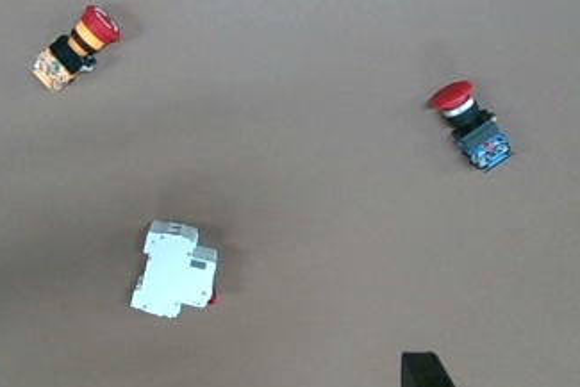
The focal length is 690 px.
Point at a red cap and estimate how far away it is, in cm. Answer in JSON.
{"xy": [455, 95], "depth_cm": 59.8}
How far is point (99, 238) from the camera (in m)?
0.648
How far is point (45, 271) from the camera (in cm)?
65.3
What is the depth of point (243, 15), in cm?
61.6
